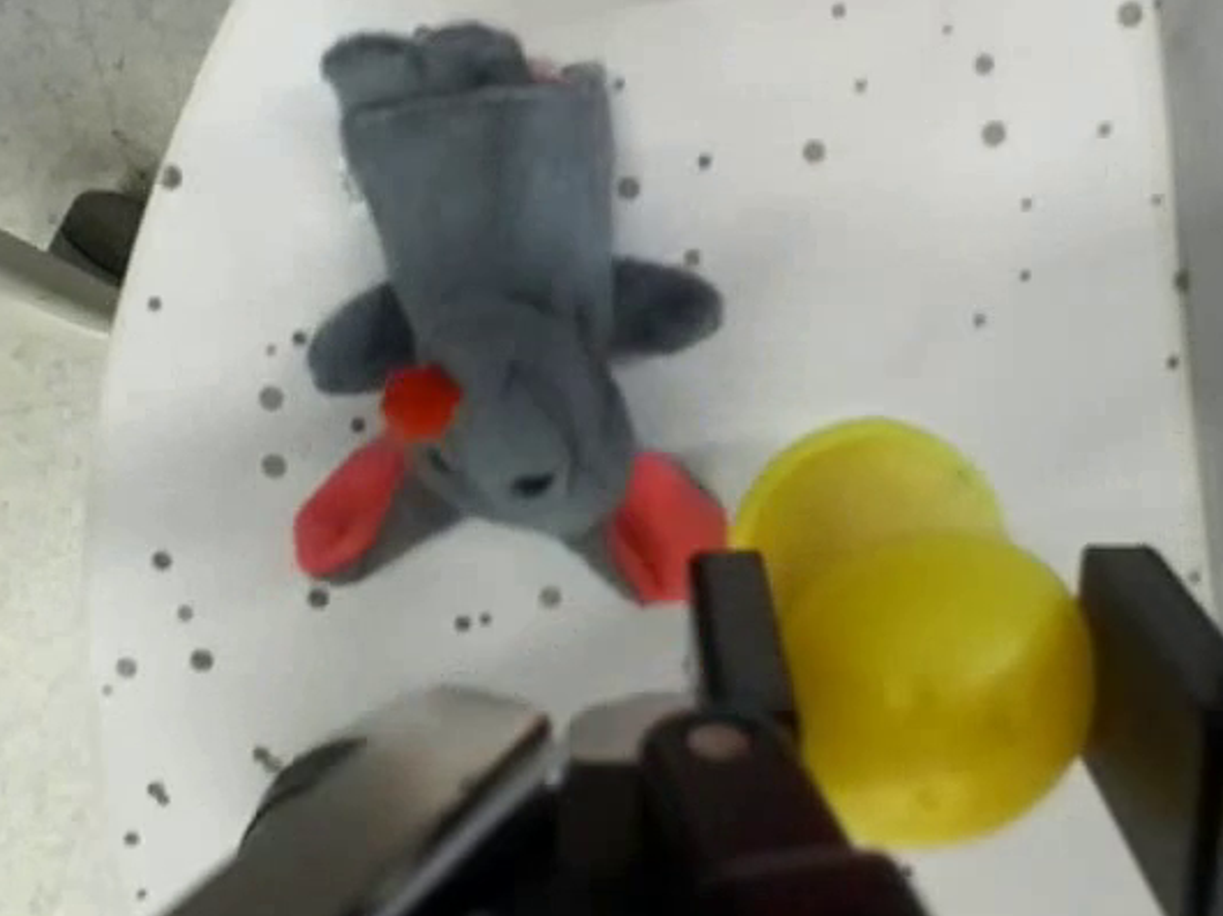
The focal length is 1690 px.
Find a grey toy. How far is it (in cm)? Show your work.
Position in the image: (504, 317)
Opposite edges: (510, 521), (537, 65)
Apparent size = sqrt((537 - 510)^2 + (521 - 65)^2) = 457 px
Actual size: about 5.2 cm
Depth = focal length * actual size / apparent size = 1690 * 5.2 / 457 = 19.2 cm
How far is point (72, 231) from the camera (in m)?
0.724
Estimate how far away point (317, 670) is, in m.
0.230
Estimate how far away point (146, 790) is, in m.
0.234
